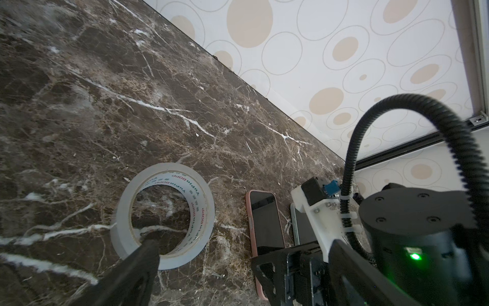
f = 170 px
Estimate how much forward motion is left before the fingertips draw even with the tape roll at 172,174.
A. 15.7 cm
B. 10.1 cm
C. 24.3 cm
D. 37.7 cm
B
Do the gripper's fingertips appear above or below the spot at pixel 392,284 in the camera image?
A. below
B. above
B
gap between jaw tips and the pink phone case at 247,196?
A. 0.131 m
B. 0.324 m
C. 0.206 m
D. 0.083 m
C
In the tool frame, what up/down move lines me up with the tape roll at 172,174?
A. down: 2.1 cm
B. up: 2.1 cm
A
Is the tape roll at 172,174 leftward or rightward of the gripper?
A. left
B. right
A
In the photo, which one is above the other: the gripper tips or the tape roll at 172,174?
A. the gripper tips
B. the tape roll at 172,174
B
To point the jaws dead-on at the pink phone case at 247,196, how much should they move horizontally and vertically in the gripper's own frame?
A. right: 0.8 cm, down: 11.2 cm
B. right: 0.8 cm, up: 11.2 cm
A
